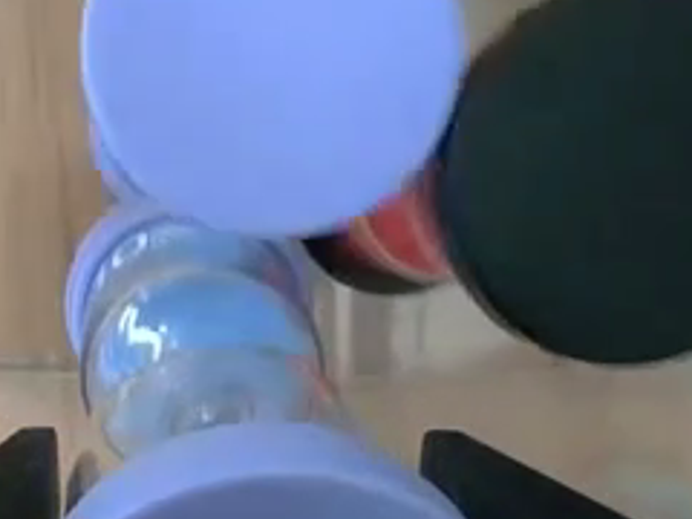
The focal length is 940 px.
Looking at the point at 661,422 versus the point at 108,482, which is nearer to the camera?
the point at 108,482

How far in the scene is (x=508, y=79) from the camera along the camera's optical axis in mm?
117

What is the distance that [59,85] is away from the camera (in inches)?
7.83

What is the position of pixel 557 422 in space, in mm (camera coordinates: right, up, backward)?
(49, -39, -232)

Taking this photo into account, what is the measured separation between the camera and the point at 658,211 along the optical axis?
0.122 m

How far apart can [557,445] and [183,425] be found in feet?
0.518

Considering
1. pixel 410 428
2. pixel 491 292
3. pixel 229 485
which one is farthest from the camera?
pixel 410 428

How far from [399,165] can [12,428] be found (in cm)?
12.9

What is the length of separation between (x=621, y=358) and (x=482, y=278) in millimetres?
20

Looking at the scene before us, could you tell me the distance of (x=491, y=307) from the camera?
0.119 meters

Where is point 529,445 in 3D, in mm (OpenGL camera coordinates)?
(42, -44, -231)

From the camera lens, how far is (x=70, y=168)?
0.657 ft

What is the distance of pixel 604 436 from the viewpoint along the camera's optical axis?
0.236m

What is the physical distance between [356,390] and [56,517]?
0.432 ft

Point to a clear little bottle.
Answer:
[194, 344]

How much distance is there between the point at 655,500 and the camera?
24.0 centimetres

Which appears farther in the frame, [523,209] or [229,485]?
[523,209]

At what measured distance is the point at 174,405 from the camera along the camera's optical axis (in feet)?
0.316
